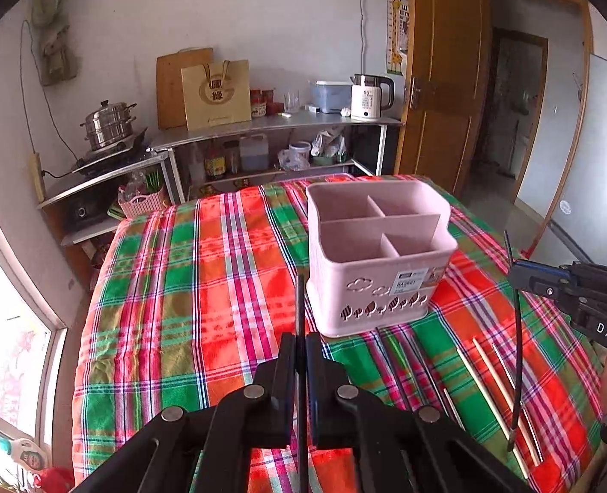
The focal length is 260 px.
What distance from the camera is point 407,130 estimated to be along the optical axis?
124.6 centimetres

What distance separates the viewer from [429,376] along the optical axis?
237 millimetres

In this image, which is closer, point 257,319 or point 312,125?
point 257,319

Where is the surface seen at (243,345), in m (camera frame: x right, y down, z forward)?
(-0.066, 0.108, 0.269)

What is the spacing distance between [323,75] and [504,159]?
3194 mm

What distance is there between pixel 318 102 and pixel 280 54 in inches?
14.74

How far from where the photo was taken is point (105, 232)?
100.7cm

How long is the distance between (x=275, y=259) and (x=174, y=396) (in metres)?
0.232

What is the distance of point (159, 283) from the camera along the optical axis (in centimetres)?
34.4

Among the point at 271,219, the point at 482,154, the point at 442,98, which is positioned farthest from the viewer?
the point at 482,154

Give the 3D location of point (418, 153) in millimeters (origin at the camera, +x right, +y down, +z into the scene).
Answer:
(666, -556, 1374)

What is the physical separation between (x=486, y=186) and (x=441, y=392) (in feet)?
10.310

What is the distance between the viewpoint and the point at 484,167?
2.851 metres

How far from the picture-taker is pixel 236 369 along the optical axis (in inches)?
9.68

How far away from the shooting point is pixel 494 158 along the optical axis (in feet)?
9.249

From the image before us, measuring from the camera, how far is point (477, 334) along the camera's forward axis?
27.3cm

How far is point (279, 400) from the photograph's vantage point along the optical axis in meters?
0.073

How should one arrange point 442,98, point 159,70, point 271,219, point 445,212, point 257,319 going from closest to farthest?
point 445,212 → point 257,319 → point 271,219 → point 159,70 → point 442,98

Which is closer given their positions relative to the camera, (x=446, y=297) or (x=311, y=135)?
(x=446, y=297)

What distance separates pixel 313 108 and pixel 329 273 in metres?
1.364

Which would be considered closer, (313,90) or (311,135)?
(313,90)

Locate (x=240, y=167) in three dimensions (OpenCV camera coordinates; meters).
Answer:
(-0.359, -0.455, 1.436)

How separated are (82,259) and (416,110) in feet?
6.492
